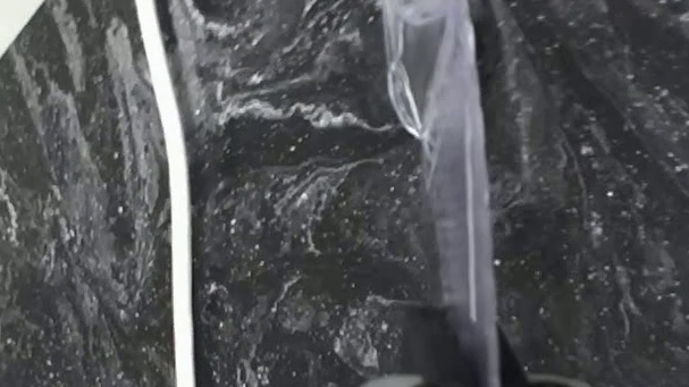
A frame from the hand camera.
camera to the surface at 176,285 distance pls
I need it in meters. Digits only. 0.409
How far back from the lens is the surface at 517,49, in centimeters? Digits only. 33.8
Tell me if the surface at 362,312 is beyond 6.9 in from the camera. Yes
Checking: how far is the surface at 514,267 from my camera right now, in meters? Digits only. 0.325
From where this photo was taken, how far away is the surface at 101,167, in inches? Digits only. 18.7
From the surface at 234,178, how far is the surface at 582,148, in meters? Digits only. 0.173
